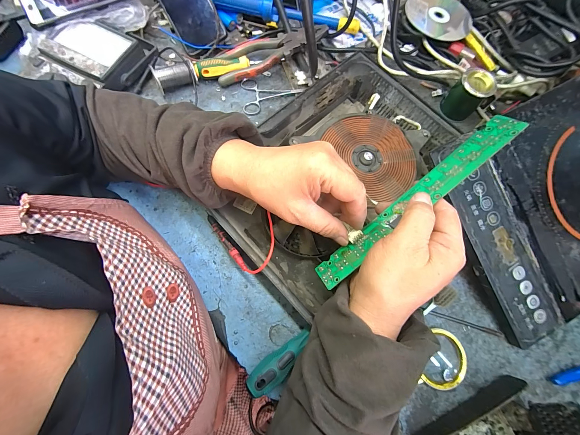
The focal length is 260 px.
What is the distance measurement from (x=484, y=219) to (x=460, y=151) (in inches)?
4.83

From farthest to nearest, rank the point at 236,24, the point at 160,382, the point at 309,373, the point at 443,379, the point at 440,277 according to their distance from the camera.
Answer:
the point at 236,24
the point at 443,379
the point at 309,373
the point at 440,277
the point at 160,382

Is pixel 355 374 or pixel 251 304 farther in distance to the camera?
pixel 251 304

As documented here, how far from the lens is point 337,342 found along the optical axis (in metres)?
0.226

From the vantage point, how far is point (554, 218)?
33.2cm

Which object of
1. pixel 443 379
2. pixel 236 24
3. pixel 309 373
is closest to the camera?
pixel 309 373

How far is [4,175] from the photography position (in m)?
0.185

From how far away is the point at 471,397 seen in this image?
0.320 meters

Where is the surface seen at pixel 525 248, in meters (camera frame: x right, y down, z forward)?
(0.302, 0.041, 0.328)

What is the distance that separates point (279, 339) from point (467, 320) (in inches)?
10.01

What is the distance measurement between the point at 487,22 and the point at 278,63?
389mm

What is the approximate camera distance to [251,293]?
34.2cm

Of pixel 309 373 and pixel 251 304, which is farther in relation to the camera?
pixel 251 304

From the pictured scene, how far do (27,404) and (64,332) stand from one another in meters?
0.041

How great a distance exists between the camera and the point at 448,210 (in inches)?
9.42

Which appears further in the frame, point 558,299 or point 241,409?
point 241,409

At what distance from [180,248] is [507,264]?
428 millimetres

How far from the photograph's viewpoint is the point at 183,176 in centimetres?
27.3

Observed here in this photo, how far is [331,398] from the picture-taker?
228 millimetres

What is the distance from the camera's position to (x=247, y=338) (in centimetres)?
32.6

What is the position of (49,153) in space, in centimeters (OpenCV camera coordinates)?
(-23.0, -6.1, 24.4)

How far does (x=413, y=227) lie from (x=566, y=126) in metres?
0.312

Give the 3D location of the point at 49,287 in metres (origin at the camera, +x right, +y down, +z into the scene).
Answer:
(-0.154, 0.045, 0.164)
